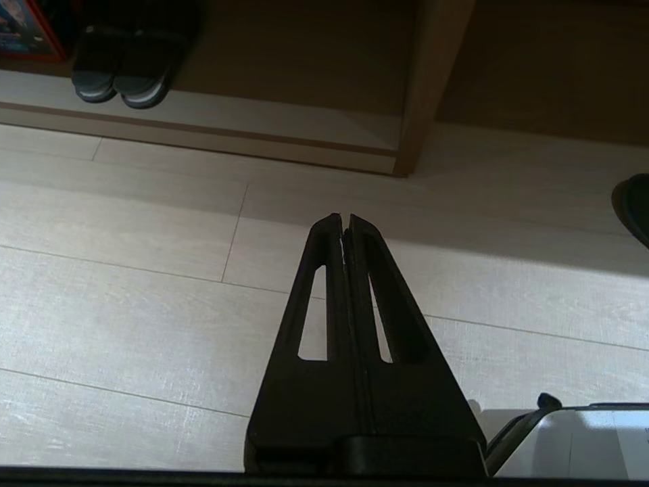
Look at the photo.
Now determine: the point at <386, 138> or the point at <645, 84>, which is farther from the camera? Answer: point at <645, 84>
Now determine: the point at <416, 124> or the point at <371, 21>, which is farther from the camera? Answer: point at <371, 21>
Please report the distance between the lens and the point at <520, 313>. (in cm) Answer: 71.7
I want to know how far the point at <65, 90> is from the point at <371, 21>. (in cm) Answer: 59.8
Does the gap between the lens and the point at <65, 90> exceed 30 centimeters? True or false? Answer: true
Please tell me the depth of the point at <288, 70> as seen from the camera. (in cm) Answer: 81.9
